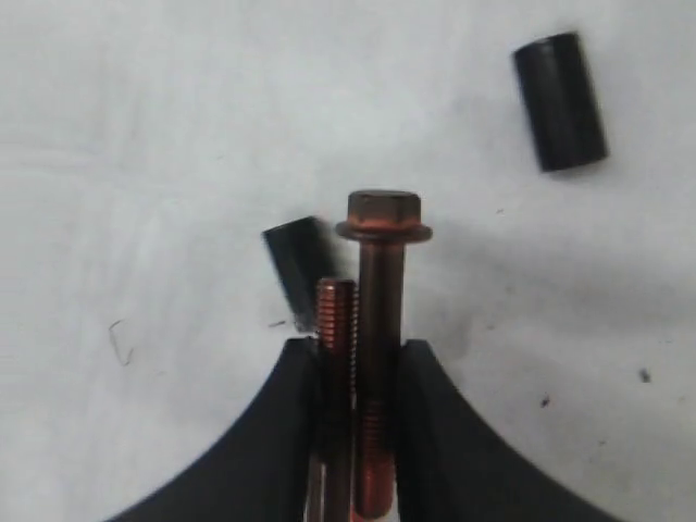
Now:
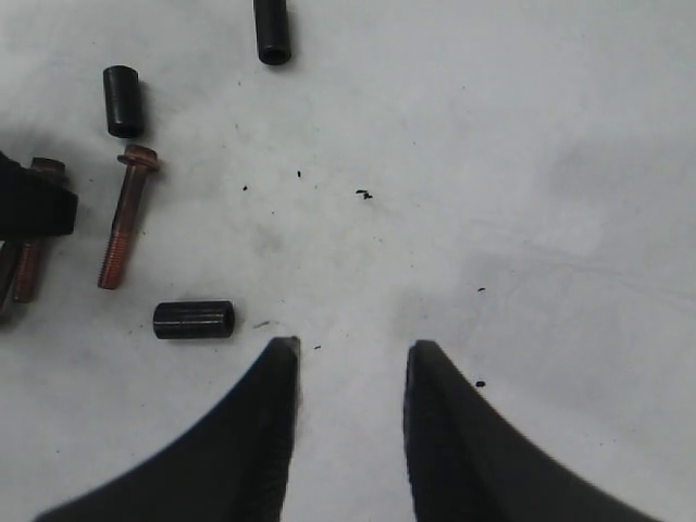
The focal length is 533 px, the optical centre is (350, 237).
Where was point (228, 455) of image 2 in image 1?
on the gripper
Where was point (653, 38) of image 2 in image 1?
out of view
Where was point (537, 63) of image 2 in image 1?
out of view
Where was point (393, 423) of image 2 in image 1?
out of view
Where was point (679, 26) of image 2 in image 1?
out of view
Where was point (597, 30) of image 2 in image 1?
out of view
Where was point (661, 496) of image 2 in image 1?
out of view
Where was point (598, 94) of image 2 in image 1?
out of view
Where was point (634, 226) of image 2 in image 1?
out of view
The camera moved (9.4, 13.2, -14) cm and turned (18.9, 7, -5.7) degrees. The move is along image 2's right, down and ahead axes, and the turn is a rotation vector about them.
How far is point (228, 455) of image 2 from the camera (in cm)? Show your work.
Same point in image 1: it moves with the camera, so can't triangulate
Depth by eye ≈ 7.5 cm
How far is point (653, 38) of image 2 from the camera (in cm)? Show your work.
Same point in image 1: out of view, so can't triangulate
Depth by eye ≈ 27.7 cm
